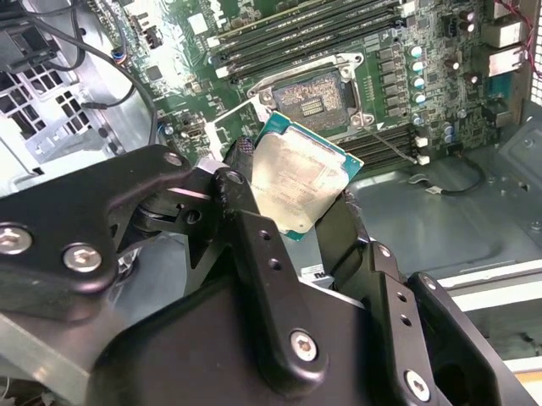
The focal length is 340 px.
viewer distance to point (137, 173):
0.090 m
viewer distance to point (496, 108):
0.288 m
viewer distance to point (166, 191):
0.101 m
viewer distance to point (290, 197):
0.149 m
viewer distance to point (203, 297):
0.070 m
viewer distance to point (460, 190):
0.292 m
